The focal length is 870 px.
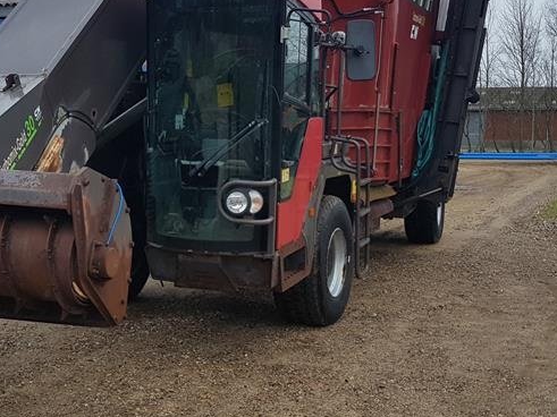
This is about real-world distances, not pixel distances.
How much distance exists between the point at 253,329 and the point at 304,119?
1.92 meters

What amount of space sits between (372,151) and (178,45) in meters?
3.07

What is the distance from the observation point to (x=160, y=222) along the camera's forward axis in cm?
627

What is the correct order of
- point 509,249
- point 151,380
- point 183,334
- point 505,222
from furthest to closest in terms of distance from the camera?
1. point 505,222
2. point 509,249
3. point 183,334
4. point 151,380

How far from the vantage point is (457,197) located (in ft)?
69.3

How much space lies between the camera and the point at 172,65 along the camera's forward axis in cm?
617

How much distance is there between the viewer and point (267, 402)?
5599 mm

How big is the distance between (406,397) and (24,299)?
2.70 m

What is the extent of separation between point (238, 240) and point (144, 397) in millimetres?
1249

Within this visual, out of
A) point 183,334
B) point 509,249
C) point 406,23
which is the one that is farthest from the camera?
point 509,249

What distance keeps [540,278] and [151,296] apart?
14.8 ft

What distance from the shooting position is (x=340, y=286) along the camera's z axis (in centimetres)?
779

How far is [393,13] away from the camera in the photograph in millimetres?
8514

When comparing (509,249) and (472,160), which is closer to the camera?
(509,249)

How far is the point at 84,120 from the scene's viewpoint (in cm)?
569

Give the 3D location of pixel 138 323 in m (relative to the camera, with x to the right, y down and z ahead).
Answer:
(-1.21, 1.00, 7.54)

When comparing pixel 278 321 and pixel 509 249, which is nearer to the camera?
pixel 278 321

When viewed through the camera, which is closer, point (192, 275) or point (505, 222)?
point (192, 275)

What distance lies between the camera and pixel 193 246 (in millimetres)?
6189

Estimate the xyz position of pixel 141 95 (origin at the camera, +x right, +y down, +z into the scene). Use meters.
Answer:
(-1.03, -0.84, 6.47)

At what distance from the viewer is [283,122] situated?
20.3 ft

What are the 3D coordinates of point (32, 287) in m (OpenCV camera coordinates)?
(-1.19, 0.38, 4.15)

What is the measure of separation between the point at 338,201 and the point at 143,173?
6.06ft
